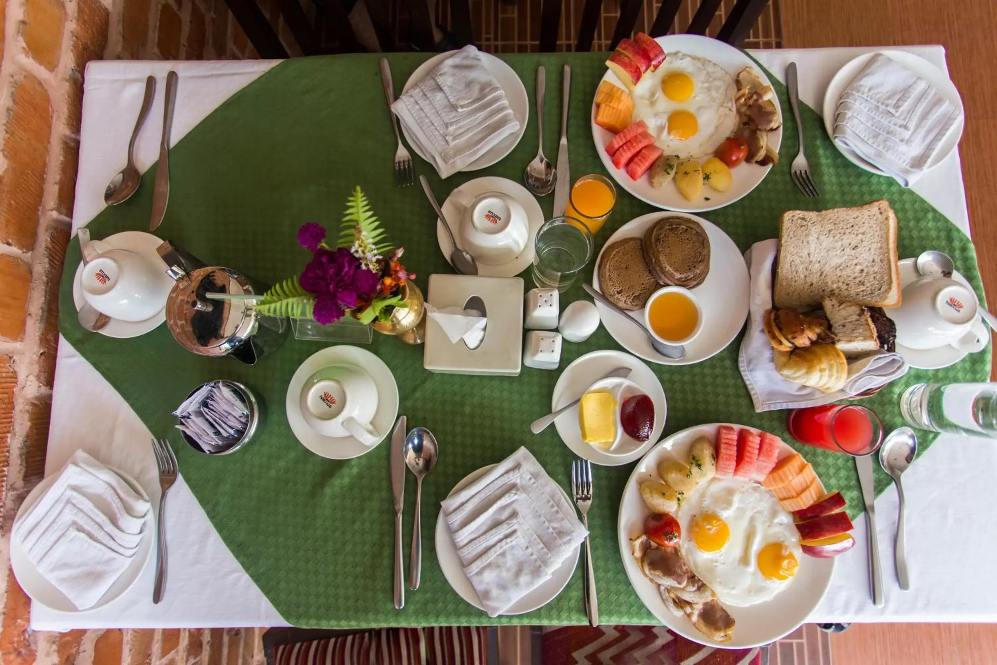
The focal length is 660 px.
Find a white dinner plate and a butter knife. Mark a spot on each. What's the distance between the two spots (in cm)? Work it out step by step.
White dinner plate: pixel (745, 618), depth ≈ 74.2 cm
Butter knife: pixel (399, 505), depth ≈ 76.8 cm
Difference in the image plane ≈ 40.9 cm
Depth difference = 76.8 - 74.2 = 2.6 cm
Distance = sqrt(difference in the image plane^2 + depth difference^2) = sqrt(40.9^2 + 2.6^2) = 41.0 cm
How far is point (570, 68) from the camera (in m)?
0.866
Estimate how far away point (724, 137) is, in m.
0.834
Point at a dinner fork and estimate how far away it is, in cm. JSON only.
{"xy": [165, 486], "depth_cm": 78.1}
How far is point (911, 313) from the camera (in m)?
0.764
